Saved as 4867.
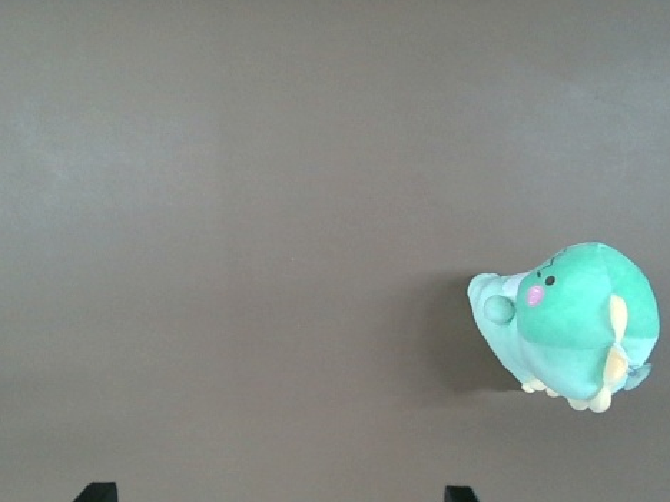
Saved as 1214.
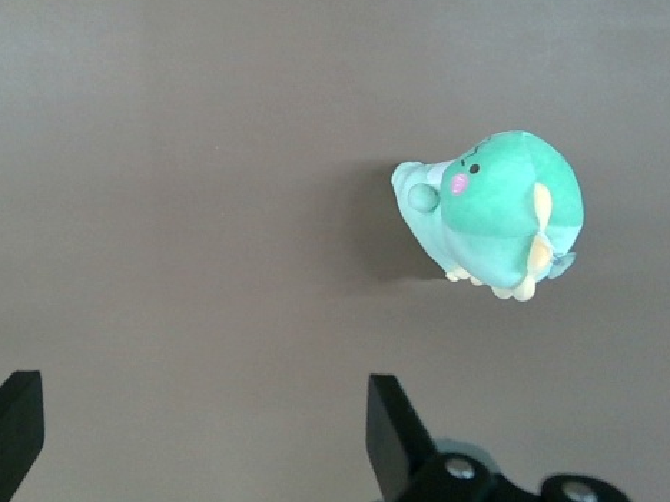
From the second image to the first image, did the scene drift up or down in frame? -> down
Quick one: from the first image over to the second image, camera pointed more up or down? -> down
